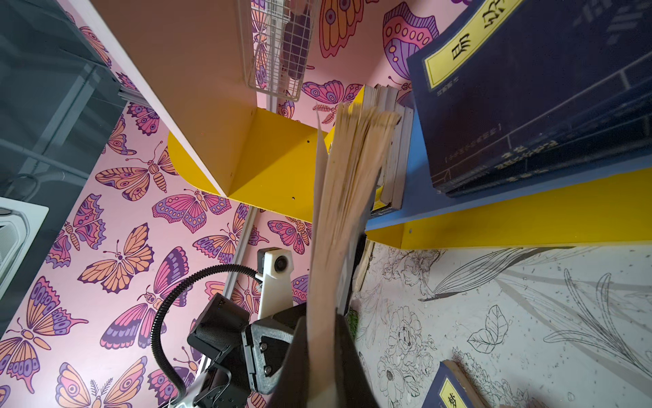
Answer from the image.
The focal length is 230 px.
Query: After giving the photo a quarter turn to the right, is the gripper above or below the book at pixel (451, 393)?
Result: Above.
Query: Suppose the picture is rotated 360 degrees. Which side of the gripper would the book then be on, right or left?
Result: Right.
